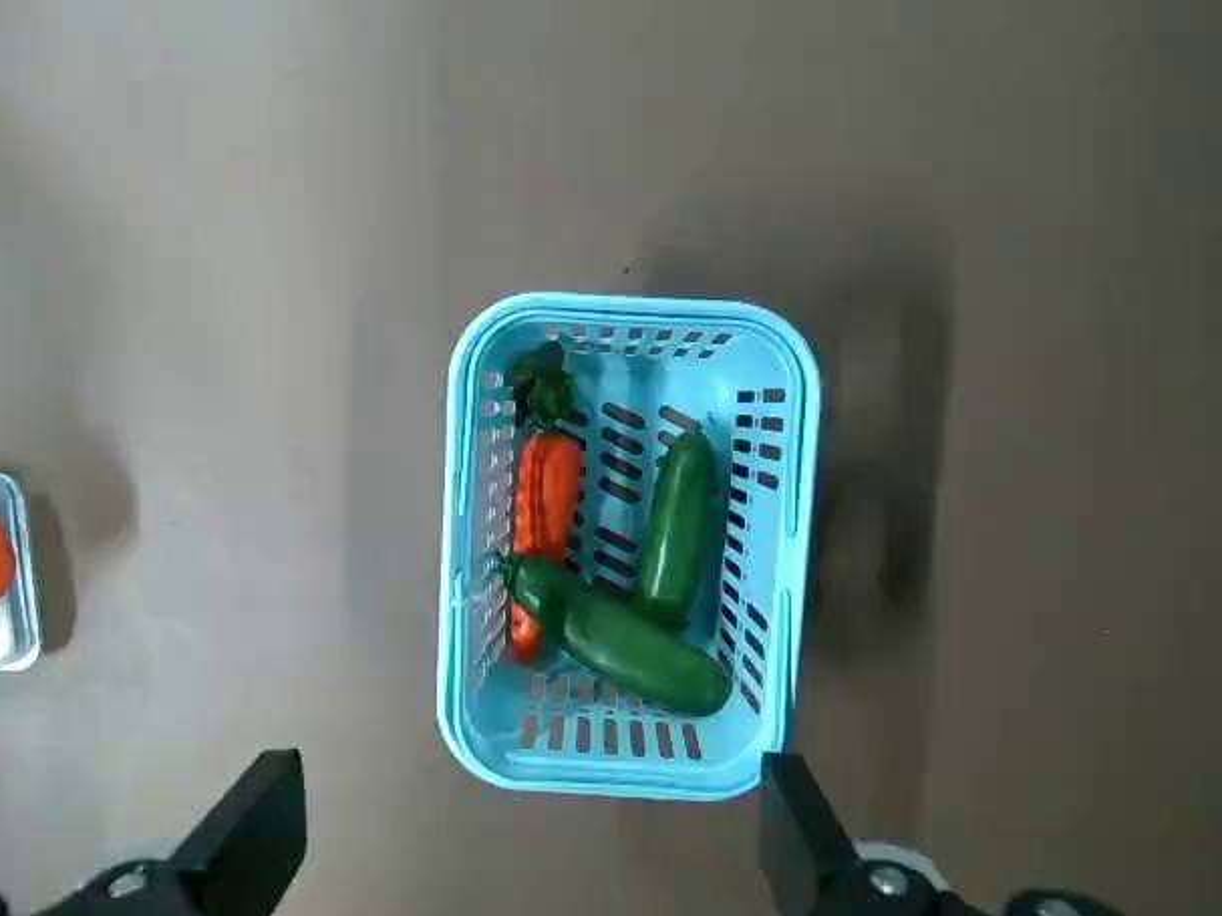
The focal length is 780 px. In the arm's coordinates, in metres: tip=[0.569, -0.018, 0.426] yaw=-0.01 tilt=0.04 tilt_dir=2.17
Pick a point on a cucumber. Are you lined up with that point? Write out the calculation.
Cucumber: pixel (615, 643)
Going straight down, the gripper lands at: (585, 515)
Gap right in the image ≈ 0.020 m
Gap up in the image ≈ -0.076 m
Image right, in the arm's axes = (cos(yaw), sin(yaw)) = (cos(-0.01), sin(-0.01)) = (1.000, -0.010)
Image up, in the arm's axes = (-sin(yaw), cos(yaw)) = (0.010, 1.000)
Move = gap right × image right + gap up × image up = 0.020 × (1.000, -0.010) + (-0.076) × (0.010, 1.000) = (0.019, -0.076) m
Goal = tip + move = (0.569, -0.018) + (0.019, -0.076) = (0.588, -0.094) m
Distance to move = √(0.019² + (-0.076)²) = 0.078 m
Lined up (within 0.02 m)? 0.078 ≥ 0.02, so no
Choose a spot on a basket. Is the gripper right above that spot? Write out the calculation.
Basket: pixel (661, 367)
Going straight down, the gripper lands at: (585, 515)
Gap right in the image ≈ 0.055 m
Gap up in the image ≈ 0.107 m
Image right, in the arm's axes = (cos(yaw), sin(yaw)) = (cos(-0.01), sin(-0.01)) = (1.000, -0.010)
Image up, in the arm's axes = (-sin(yaw), cos(yaw)) = (0.010, 1.000)
Move = gap right × image right + gap up × image up = 0.055 × (1.000, -0.010) + 0.107 × (0.010, 1.000) = (0.056, 0.106) m
Goal = tip + move = (0.569, -0.018) + (0.056, 0.106) = (0.625, 0.088) m
Distance to move = √(0.056² + 0.106²) = 0.120 m
Lined up (within 0.02 m)? 0.120 ≥ 0.02, so no
